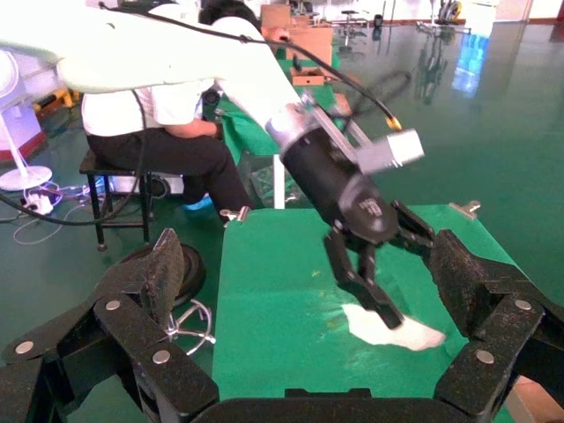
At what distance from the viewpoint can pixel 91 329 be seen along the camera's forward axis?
9.8cm

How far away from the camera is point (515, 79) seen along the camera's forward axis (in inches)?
168.00

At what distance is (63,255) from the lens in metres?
2.00

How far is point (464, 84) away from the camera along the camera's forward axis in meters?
4.15

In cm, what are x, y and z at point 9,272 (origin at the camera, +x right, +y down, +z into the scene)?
(-136.4, 30.6, 189.4)

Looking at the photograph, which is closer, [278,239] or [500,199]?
[278,239]

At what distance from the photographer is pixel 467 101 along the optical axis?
3.74 metres

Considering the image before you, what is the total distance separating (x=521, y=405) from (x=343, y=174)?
0.39m

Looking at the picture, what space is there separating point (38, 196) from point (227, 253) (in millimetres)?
2096

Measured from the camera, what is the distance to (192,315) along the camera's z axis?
5.241 feet

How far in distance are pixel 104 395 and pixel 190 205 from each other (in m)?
1.35

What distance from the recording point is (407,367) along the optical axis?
1.888 ft

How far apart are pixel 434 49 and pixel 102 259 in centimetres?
506.8

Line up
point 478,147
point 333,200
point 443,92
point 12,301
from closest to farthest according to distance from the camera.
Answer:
point 333,200, point 12,301, point 478,147, point 443,92

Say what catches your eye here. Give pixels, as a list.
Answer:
- seated person [160,132]

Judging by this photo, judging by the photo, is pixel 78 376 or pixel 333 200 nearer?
pixel 78 376

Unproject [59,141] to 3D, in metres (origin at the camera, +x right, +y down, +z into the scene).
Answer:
(-1.894, -0.597, 3.247)

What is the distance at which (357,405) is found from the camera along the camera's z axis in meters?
0.07
